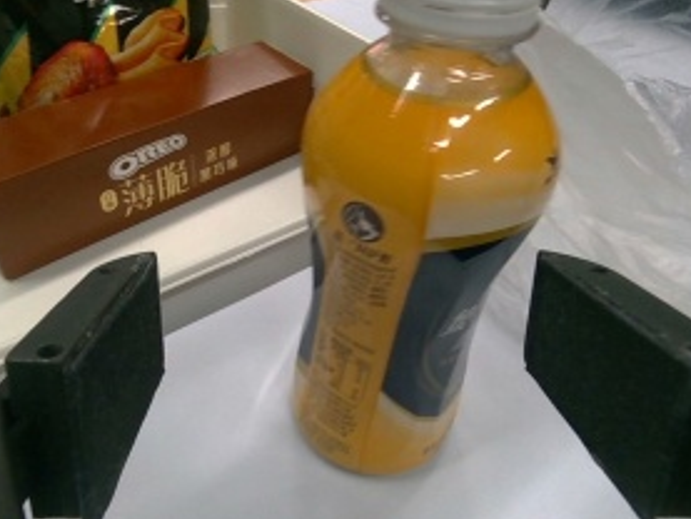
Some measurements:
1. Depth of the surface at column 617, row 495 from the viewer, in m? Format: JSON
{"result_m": 0.198}
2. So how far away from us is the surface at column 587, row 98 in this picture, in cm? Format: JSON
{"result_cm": 37.8}
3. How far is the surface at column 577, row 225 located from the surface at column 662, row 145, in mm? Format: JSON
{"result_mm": 125}
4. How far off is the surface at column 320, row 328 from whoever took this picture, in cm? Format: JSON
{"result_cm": 16.0}
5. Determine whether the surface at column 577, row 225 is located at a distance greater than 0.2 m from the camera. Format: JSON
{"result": true}
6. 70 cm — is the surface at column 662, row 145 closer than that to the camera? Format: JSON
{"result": true}
